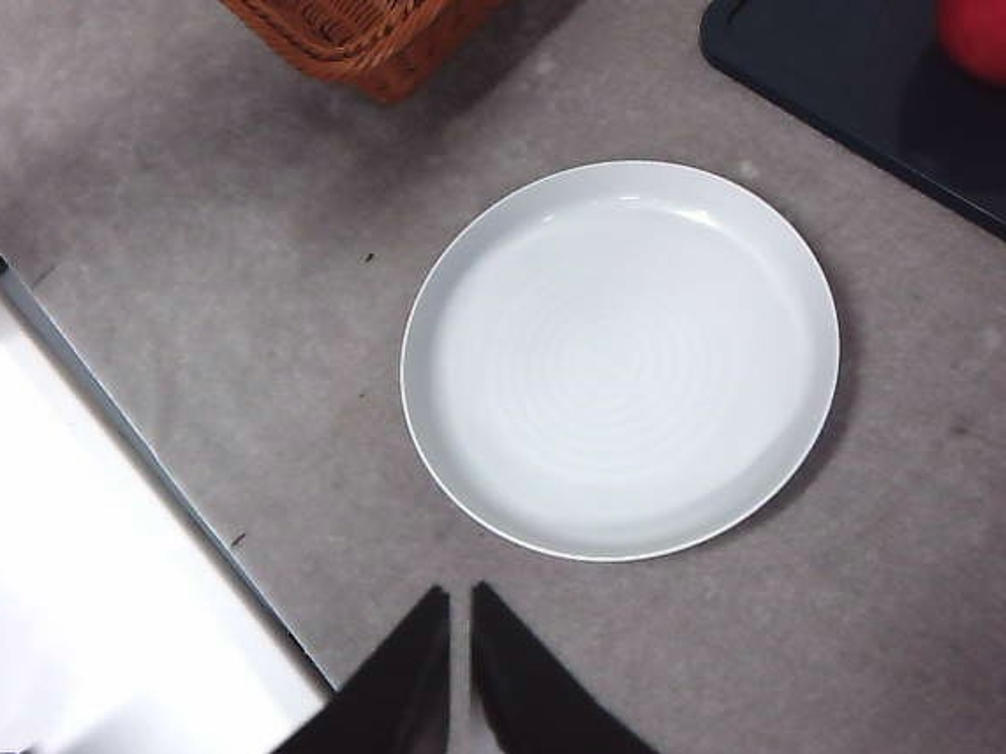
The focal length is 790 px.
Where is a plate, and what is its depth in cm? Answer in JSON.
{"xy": [621, 362], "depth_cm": 35.3}
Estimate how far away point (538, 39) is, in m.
0.426
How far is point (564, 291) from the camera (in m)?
0.371
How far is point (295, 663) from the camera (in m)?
0.358
